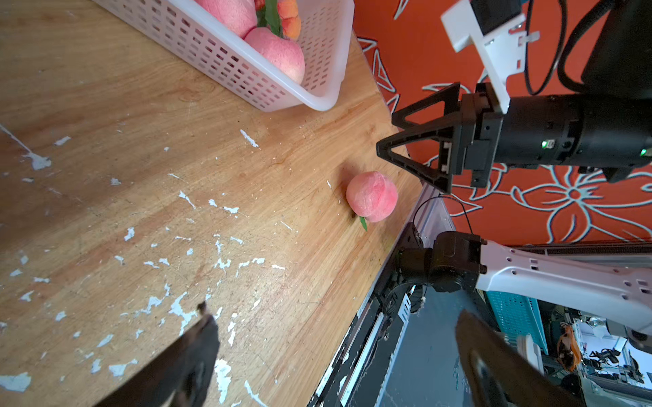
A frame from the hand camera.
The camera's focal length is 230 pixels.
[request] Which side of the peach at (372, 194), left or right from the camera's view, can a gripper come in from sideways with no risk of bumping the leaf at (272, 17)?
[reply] Right.
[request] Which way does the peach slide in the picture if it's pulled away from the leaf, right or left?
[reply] Right.
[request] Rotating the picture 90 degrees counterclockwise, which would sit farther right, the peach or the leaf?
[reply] The peach.
